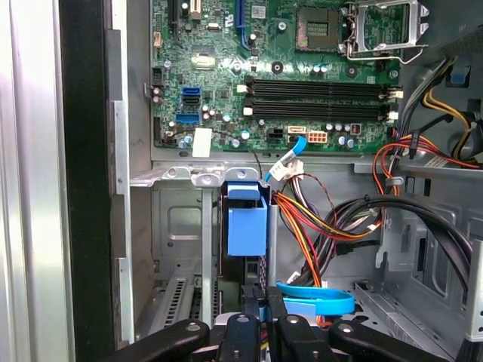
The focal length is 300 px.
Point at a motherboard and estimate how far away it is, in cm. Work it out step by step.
Position in the image: (257, 72)
Opposite edges: (152, 74), (398, 77)
Size in pixels = √((398 - 152)² + (77 - 74)²) = 246 px
Actual size ≈ 24.3 cm
Distance from the camera = focal length · actual size / size in pixels = 300 · 24.3 / 246 = 29.6 cm
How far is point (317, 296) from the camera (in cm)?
20.2
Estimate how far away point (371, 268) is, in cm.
33.6
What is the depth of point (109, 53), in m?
0.14
